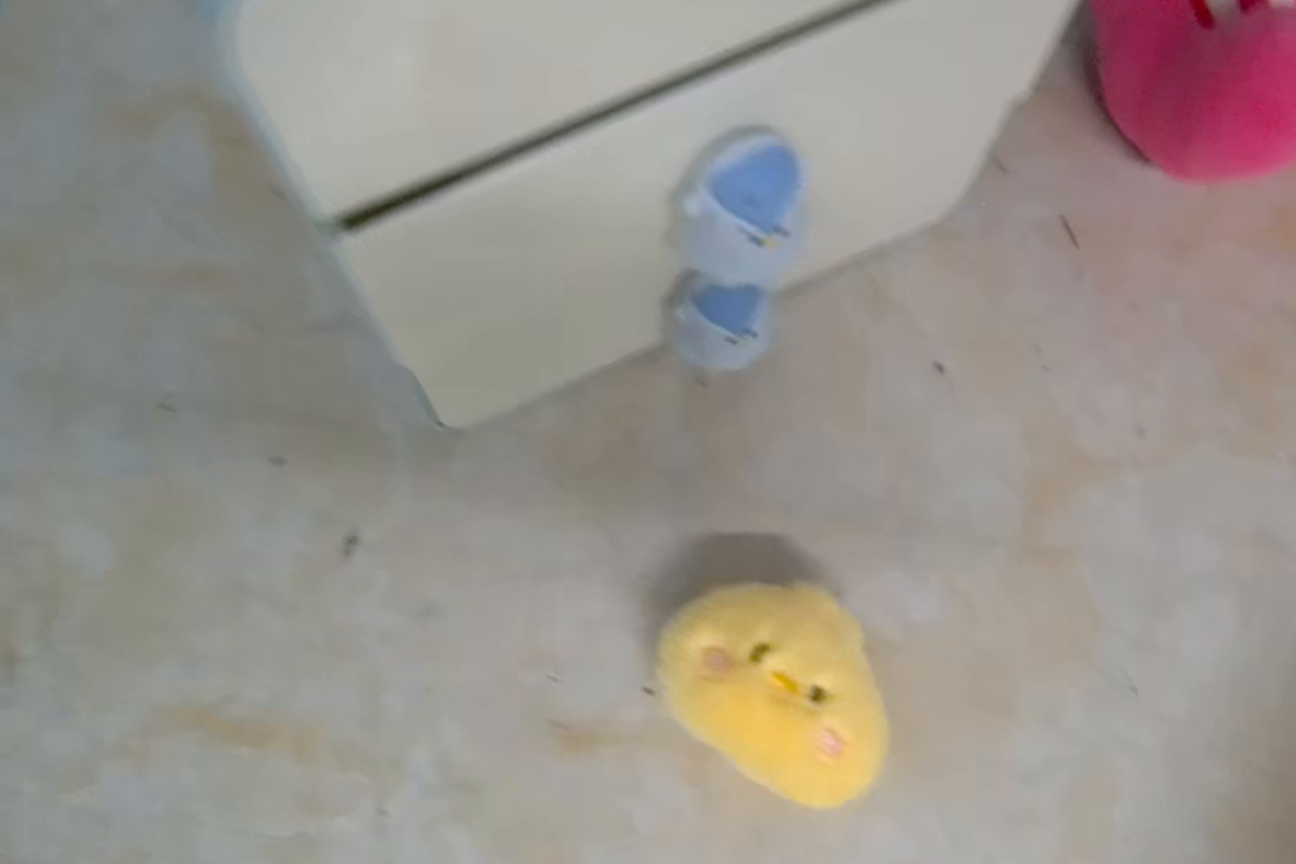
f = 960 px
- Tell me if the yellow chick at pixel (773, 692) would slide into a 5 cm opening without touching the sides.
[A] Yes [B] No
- [B]
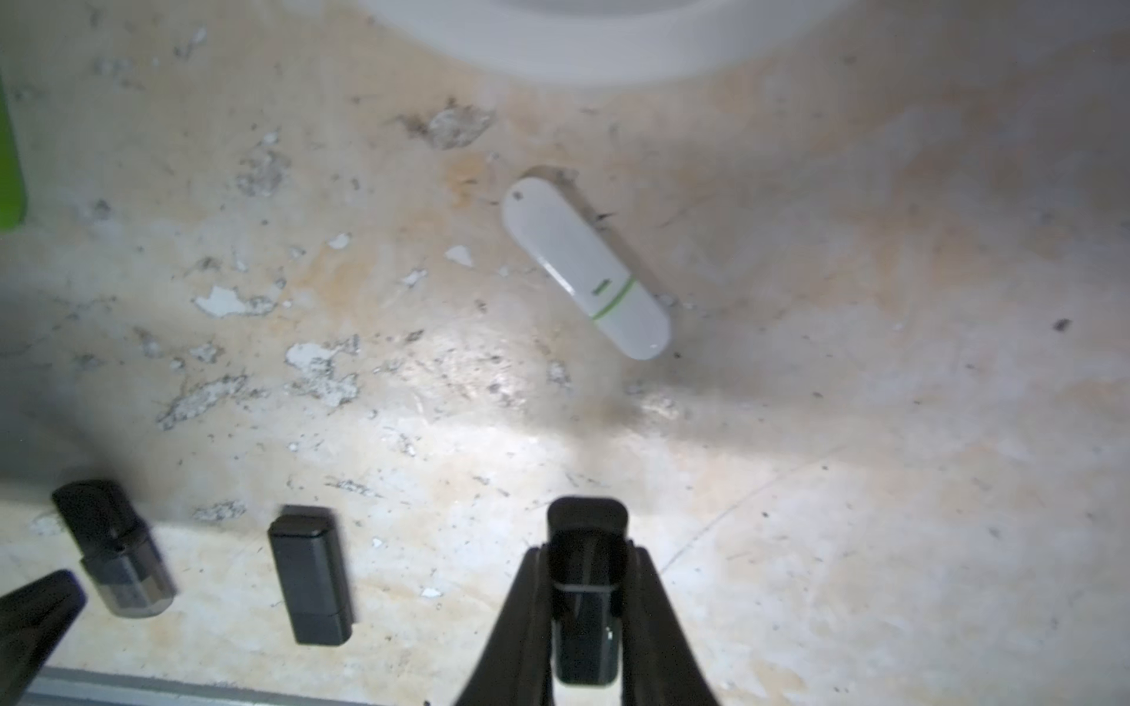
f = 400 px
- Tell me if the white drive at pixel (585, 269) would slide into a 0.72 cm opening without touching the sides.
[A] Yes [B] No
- [B]
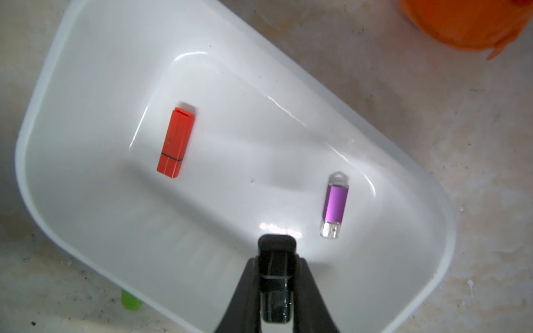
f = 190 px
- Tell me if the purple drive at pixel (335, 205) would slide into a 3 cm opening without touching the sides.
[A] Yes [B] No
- [A]
